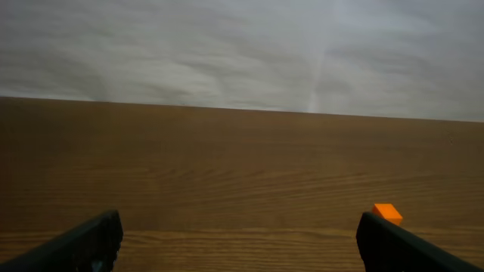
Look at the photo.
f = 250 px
Fingertips to the orange cube: how far?
around 31.1 centimetres
